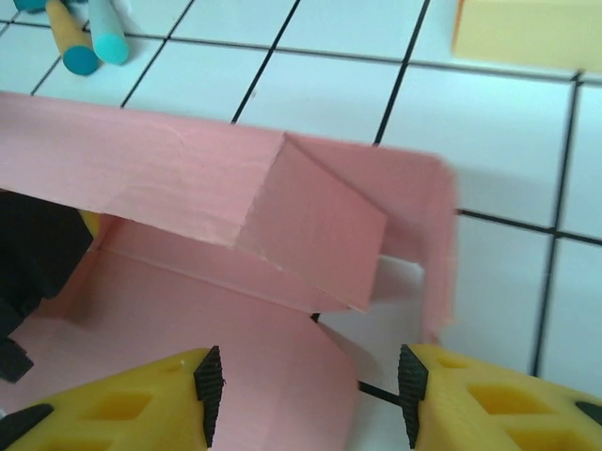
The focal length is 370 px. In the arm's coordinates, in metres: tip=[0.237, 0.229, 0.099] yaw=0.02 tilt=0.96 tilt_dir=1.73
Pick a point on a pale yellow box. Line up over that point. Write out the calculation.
Pale yellow box: pixel (552, 33)
Spot straight below the gripper: (348, 390)
Gap right in the picture ≈ 0.129 m
Gap up in the picture ≈ 0.175 m
Picture right, in the arm's axes = (cos(yaw), sin(yaw)) = (cos(0.02), sin(0.02)) = (1.000, 0.020)
Picture up, in the arm's axes = (-sin(yaw), cos(yaw)) = (-0.020, 1.000)
Move = gap right × picture right + gap up × picture up = 0.129 × (1.000, 0.020) + 0.175 × (-0.020, 1.000) = (0.126, 0.178) m
Goal = tip + move = (0.237, 0.229) + (0.126, 0.178) = (0.363, 0.407) m
Length of the move = √(0.126² + 0.178²) = 0.218 m
Lined up before moving (within 0.02 m)? 0.218 ≥ 0.02, so no
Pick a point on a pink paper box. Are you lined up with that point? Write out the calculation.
Pink paper box: pixel (245, 230)
Spot straight below the gripper: (348, 390)
Gap right in the picture ≈ -0.013 m
Gap up in the picture ≈ 0.031 m
Picture right, in the arm's axes = (cos(yaw), sin(yaw)) = (cos(0.02), sin(0.02)) = (1.000, 0.020)
Picture up, in the arm's axes = (-sin(yaw), cos(yaw)) = (-0.020, 1.000)
Move = gap right × picture right + gap up × picture up = -0.013 × (1.000, 0.020) + 0.031 × (-0.020, 1.000) = (-0.014, 0.031) m
Goal = tip + move = (0.237, 0.229) + (-0.014, 0.031) = (0.223, 0.260) m
Length of the move = √((-0.014)² + 0.031²) = 0.034 m
Lined up (within 0.02 m)? 0.034 ≥ 0.02, so no
